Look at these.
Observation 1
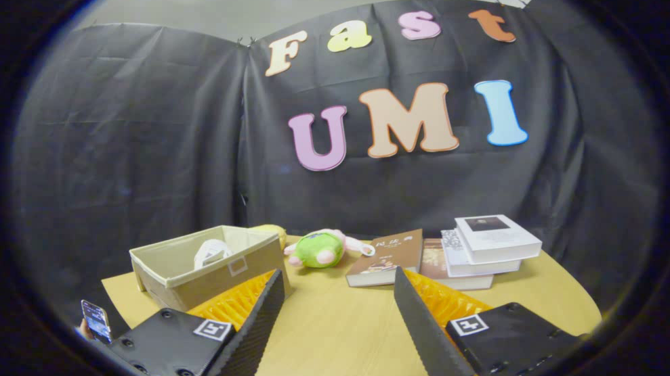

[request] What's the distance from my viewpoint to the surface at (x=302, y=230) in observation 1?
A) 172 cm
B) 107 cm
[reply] B)
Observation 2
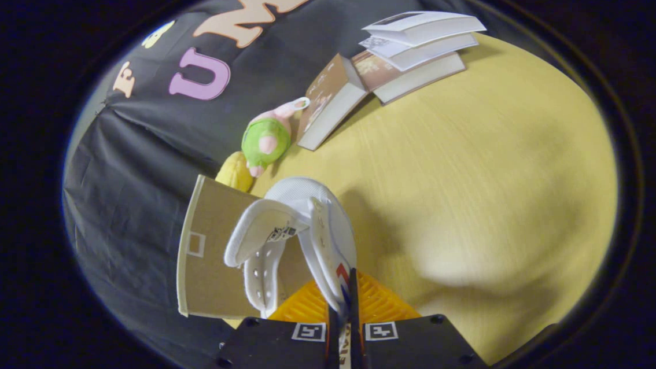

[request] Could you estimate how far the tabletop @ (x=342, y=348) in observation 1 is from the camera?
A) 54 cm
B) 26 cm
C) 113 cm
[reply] B)
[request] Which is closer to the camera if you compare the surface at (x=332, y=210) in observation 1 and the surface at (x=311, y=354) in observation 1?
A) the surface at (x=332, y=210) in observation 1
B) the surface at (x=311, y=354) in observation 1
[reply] B)
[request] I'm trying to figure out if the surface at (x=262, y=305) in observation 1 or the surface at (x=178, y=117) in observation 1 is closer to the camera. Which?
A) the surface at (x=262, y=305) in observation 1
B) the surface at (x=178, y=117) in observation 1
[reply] A)
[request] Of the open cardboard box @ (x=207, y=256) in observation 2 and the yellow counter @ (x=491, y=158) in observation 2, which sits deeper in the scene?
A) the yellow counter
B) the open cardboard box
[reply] B)
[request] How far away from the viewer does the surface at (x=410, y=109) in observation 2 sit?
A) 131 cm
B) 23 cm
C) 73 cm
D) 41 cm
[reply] B)
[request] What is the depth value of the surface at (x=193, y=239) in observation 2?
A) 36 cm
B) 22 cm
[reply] B)
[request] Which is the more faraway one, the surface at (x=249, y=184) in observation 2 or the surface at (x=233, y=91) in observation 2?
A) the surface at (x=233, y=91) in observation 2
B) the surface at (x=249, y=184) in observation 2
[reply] A)
